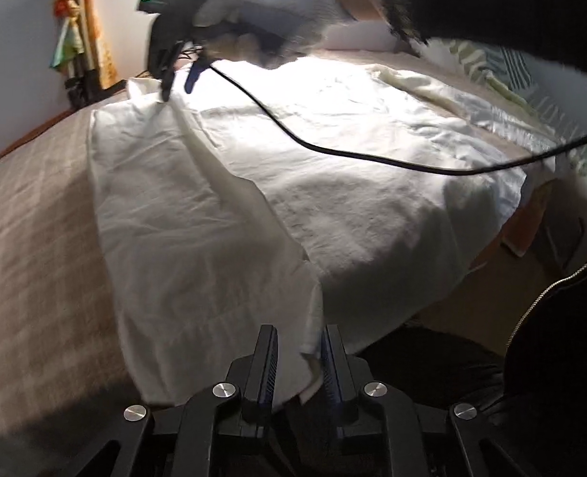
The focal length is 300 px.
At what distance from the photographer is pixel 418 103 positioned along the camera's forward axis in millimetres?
429

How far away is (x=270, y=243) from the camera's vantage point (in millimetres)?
197

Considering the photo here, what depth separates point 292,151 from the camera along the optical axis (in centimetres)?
28.6

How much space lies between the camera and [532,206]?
0.620 m

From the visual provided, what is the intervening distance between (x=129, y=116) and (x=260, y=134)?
19.6cm

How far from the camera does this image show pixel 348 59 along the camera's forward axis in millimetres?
644

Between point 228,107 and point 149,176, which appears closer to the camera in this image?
point 149,176

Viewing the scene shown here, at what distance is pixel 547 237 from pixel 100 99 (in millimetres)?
1277

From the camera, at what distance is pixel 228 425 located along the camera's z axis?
0.063 metres

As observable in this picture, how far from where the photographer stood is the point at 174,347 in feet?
0.502

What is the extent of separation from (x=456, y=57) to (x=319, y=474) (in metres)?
1.154

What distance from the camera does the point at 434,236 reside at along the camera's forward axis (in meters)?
0.235

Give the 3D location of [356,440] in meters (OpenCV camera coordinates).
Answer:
(0.016, 0.050, 0.059)

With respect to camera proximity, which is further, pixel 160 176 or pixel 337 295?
pixel 160 176

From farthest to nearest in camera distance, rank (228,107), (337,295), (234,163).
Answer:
(228,107)
(234,163)
(337,295)

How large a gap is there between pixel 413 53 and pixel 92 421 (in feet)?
3.857

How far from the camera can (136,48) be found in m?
0.510

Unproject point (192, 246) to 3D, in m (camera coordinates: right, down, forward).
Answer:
(-0.070, 0.005, 0.196)

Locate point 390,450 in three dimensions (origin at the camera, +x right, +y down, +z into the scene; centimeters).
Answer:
(2.1, 4.5, 4.8)

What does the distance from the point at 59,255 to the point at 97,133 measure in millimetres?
190

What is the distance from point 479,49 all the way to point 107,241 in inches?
42.11

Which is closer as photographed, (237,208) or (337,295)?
(337,295)

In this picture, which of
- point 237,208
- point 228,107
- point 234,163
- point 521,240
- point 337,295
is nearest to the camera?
point 337,295
